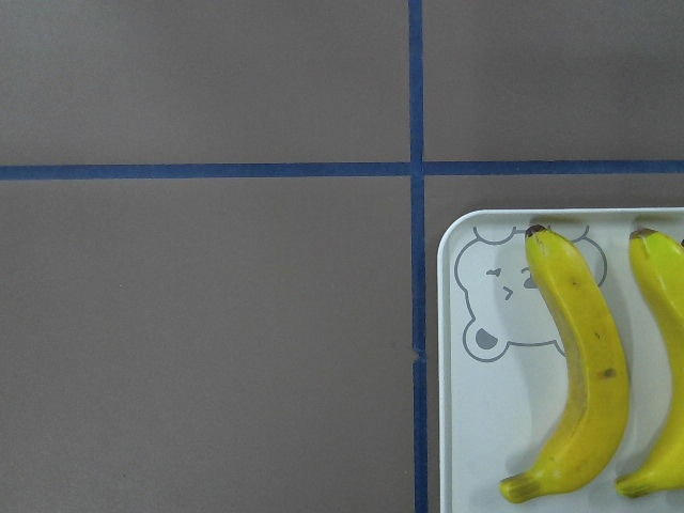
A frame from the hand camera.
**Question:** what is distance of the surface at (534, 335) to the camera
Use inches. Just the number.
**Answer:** 14

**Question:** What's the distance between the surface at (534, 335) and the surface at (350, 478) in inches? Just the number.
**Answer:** 7

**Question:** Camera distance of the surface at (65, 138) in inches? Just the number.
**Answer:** 14

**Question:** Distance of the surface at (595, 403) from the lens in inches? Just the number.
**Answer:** 13

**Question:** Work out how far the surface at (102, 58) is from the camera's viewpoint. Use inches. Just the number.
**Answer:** 14

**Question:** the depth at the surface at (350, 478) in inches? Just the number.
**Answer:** 14

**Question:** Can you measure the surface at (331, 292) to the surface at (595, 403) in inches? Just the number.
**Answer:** 8

